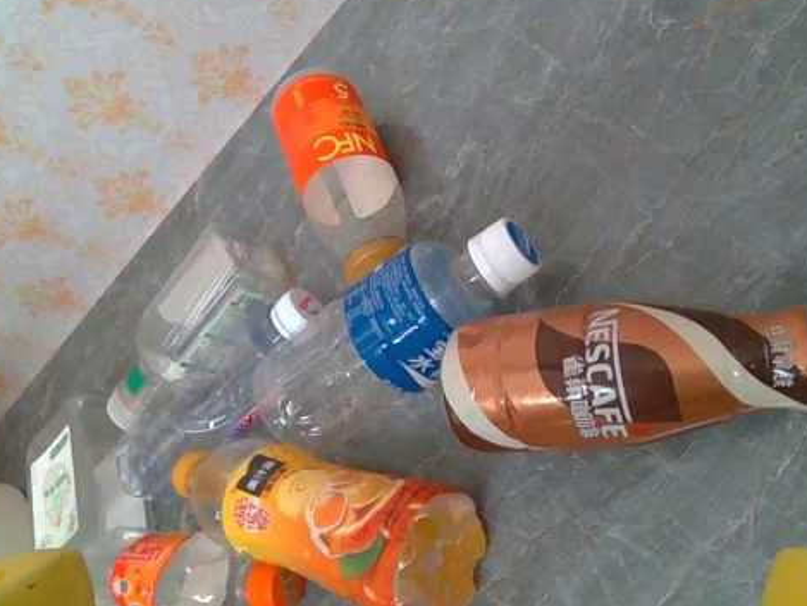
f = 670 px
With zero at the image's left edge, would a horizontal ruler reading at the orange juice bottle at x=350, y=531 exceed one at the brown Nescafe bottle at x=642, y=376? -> No.
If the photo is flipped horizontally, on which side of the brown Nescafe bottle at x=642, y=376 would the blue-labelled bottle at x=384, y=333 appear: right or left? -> Right.
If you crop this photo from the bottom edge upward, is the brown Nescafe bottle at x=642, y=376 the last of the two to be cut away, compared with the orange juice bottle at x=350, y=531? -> Yes.
